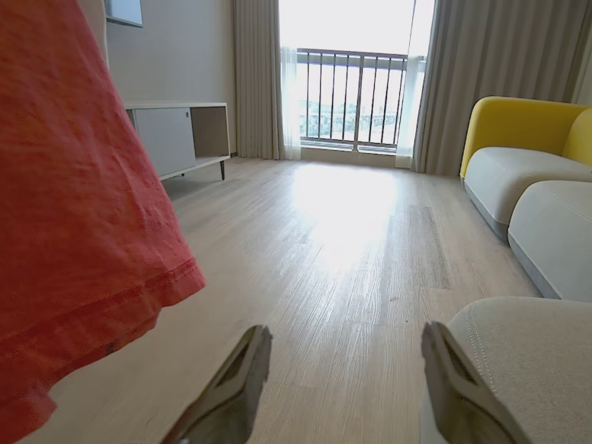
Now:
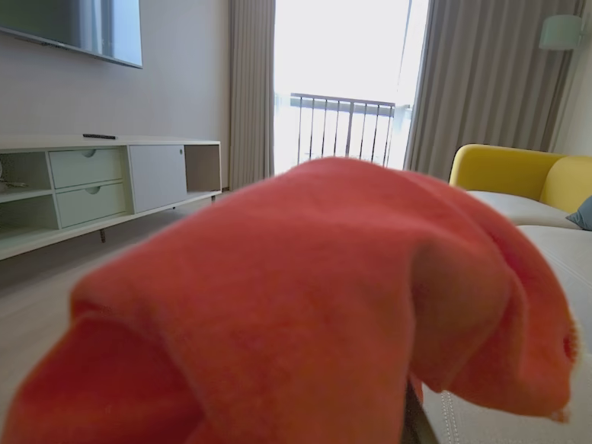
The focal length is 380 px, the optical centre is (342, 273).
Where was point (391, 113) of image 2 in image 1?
[403, 66]
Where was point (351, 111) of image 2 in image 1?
[361, 66]
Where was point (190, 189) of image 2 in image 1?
[198, 154]
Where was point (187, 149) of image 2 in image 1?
[193, 112]
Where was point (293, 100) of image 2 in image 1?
[300, 56]
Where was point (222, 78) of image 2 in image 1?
[226, 35]
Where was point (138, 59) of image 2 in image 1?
[138, 18]
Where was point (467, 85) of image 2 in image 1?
[485, 33]
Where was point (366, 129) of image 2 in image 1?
[378, 84]
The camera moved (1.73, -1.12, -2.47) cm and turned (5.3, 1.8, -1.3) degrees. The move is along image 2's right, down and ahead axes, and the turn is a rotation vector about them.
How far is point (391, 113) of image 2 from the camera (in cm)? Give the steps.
Match in image 1: (403, 66)
Lens distortion: small
Corrected for the turn = (403, 66) rotated by (-5.3, -1.8, 1.3) degrees = (392, 112)
Parallax in x = 392 - 391 = 1 px, too small to triangulate
Depth ≈ 340.8 cm
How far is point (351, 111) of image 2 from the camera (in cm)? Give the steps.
Match in image 1: (361, 66)
Lens distortion: small
Corrected for the turn = (361, 66) rotated by (-5.3, -1.8, 1.3) degrees = (353, 110)
Parallax in x = 353 - 351 = 2 px, too small to triangulate
Depth ≈ 341.5 cm
